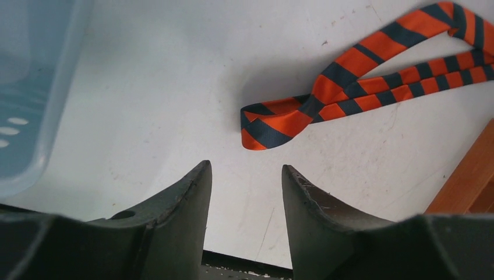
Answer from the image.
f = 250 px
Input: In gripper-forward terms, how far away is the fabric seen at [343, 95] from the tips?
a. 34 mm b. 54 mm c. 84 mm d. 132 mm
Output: d.
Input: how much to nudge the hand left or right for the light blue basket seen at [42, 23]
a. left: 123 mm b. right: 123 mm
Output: a.
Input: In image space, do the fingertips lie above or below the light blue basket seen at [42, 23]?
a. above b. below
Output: b.
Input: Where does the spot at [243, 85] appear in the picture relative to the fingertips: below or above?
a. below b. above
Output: b.
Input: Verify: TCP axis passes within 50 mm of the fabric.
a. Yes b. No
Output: b.
